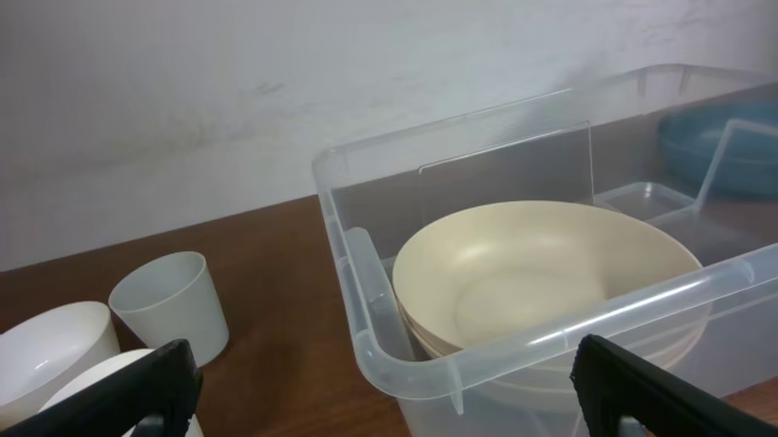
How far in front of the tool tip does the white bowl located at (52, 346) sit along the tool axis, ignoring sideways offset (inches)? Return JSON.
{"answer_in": 8.1}
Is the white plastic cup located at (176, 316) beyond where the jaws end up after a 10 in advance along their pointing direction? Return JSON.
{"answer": false}
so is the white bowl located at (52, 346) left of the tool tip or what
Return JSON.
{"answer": true}
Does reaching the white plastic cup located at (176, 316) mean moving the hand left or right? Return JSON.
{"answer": "left"}
